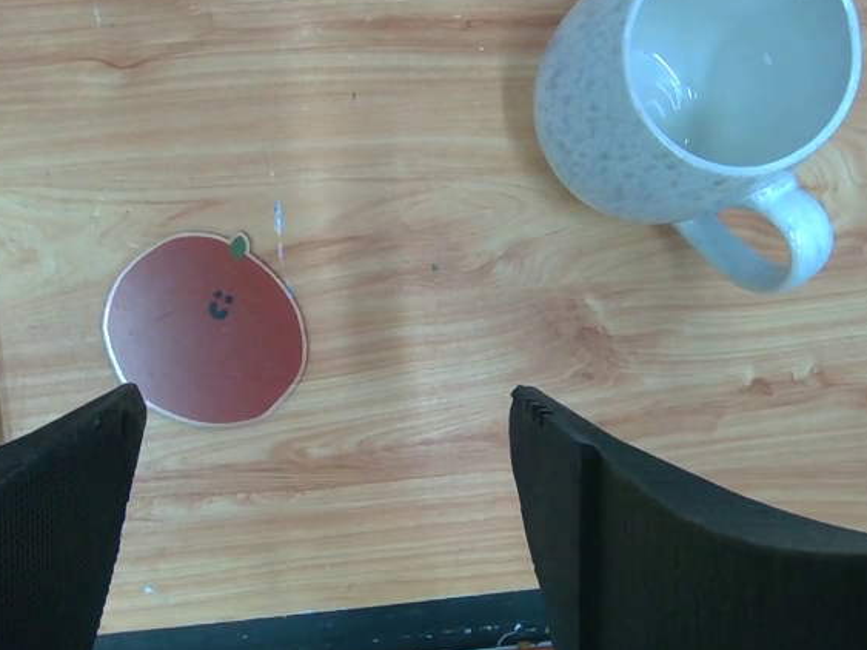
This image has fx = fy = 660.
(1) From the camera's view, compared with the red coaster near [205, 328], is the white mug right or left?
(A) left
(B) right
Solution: B
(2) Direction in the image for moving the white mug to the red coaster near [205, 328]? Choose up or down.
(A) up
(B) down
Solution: B
